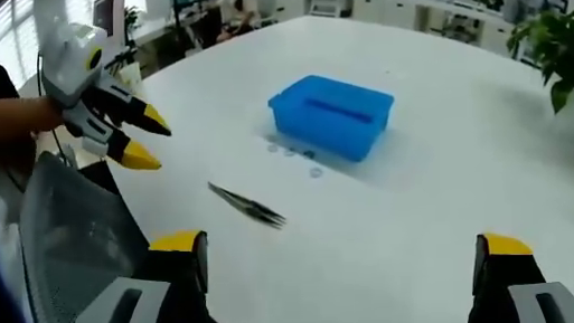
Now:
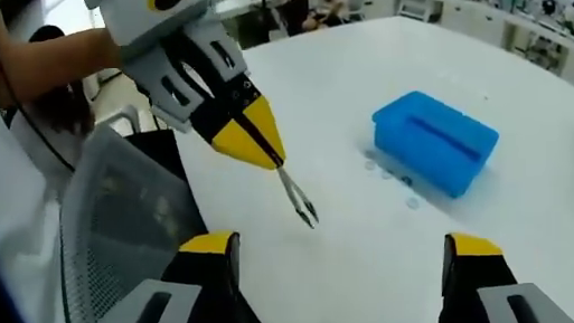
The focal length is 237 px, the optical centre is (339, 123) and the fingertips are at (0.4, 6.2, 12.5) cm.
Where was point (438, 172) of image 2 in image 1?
[337, 142]
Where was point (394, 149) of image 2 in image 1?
[293, 129]
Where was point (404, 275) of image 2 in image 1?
[316, 237]
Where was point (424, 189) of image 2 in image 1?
[327, 159]
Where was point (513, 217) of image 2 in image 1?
[423, 169]
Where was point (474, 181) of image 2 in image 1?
[377, 144]
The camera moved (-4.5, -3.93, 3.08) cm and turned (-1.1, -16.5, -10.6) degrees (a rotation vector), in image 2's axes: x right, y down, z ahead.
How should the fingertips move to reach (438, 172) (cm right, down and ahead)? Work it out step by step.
In image 1: (337, 142)
Lens distortion: too large to triangulate
Depth by eye ≈ 28.2 cm
Right of the camera ≈ 12.7 cm
Down from the camera ≈ 6.3 cm
Offset = (right, down, depth) - fingertips = (12.7, 6.3, 28.2) - (0.4, 6.2, 12.5) = (12.3, 0.1, 15.7) cm
Is that point where the fingertips would close? no
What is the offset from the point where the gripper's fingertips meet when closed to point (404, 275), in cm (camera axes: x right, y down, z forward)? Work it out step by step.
In image 1: (316, 237)
Lens distortion: too large to triangulate
Depth by eye ≈ 20.1 cm
Right of the camera ≈ 6.7 cm
Down from the camera ≈ 15.6 cm
Offset = (right, down, depth) - fingertips = (6.7, 15.6, 20.1) - (0.4, 6.2, 12.5) = (6.3, 9.4, 7.6) cm
Is that point where the fingertips would close? no
